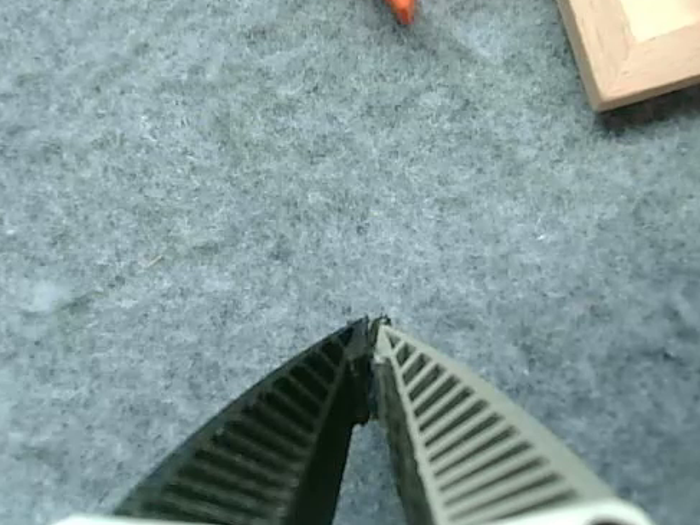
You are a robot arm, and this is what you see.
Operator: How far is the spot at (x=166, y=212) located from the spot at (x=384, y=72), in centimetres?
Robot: roughly 5.7 cm
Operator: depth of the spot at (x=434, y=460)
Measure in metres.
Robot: roughly 0.088 m
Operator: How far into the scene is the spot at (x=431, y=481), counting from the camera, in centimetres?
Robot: roughly 8.5 cm
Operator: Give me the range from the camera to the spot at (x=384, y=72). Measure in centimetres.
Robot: roughly 13.8 cm
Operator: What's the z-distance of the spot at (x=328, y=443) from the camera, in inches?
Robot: roughly 4.0 in
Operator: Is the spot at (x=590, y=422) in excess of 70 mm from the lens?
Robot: yes
